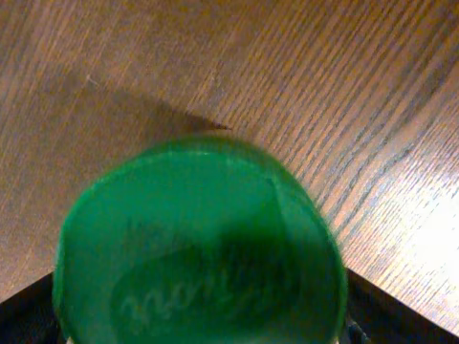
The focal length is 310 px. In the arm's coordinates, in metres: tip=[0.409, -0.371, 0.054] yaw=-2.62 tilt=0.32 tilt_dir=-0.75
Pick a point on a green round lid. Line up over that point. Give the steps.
Green round lid: pixel (199, 261)
Spot straight below the gripper: (199, 284)
Offset right in the image ≈ 0.002 m
Offset up in the image ≈ 0.017 m
Image right, in the arm's axes = (cos(yaw), sin(yaw)) = (cos(-2.62), sin(-2.62)) = (-0.867, -0.498)
Image up, in the arm's axes = (-sin(yaw), cos(yaw)) = (0.498, -0.867)
Move = offset right × image right + offset up × image up = 0.002 × (-0.867, -0.498) + 0.017 × (0.498, -0.867) = (0.007, -0.016) m
Target = tip + move = (0.409, -0.371) + (0.007, -0.016) = (0.416, -0.387) m
Distance to move = √(0.007² + (-0.016)²) = 0.017 m
Already lined up (within 0.02 m)? 0.017 < 0.02, so yes
